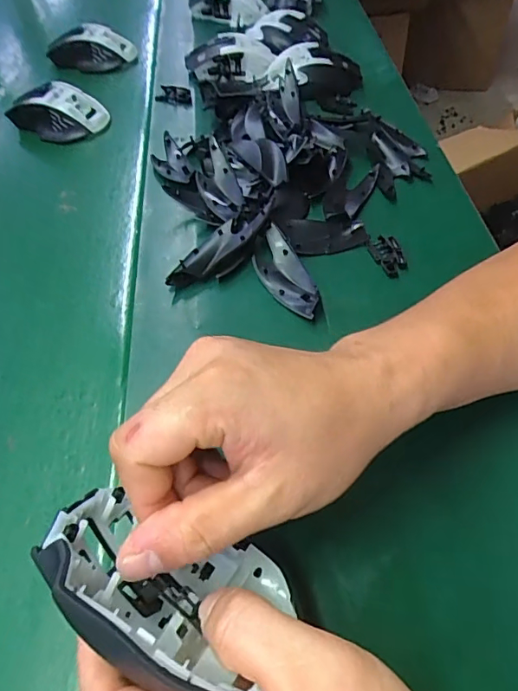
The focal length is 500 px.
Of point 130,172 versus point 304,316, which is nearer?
point 304,316

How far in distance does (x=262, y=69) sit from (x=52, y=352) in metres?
0.422

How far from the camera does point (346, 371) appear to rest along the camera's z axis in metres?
0.230

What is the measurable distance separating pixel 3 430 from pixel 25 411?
18 mm

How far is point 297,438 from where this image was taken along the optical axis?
0.660 ft

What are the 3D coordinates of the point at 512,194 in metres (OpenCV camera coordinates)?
(0.548, -0.327, 1.076)

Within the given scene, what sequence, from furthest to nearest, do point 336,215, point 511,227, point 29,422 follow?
point 511,227, point 336,215, point 29,422

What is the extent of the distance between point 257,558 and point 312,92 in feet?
1.629

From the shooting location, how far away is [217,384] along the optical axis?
7.70 inches

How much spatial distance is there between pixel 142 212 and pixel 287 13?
1.164 feet

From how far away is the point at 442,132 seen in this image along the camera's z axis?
5.577 feet

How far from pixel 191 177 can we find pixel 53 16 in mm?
1002

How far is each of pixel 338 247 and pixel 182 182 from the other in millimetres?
152

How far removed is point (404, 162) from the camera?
18.62 inches

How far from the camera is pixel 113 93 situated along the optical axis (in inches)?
22.86

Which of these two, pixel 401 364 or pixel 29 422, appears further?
pixel 29 422

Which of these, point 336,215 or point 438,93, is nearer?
point 336,215

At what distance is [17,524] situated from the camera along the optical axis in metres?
0.289

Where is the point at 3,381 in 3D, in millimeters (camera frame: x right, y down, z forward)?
(-184, 26, 359)

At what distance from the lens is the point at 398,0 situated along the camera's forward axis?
1.246 meters

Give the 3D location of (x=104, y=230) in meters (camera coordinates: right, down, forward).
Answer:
(-0.139, -0.103, 0.447)

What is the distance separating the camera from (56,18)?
114.4cm

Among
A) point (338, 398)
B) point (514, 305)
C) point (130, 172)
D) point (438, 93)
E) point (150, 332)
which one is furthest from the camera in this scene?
point (438, 93)
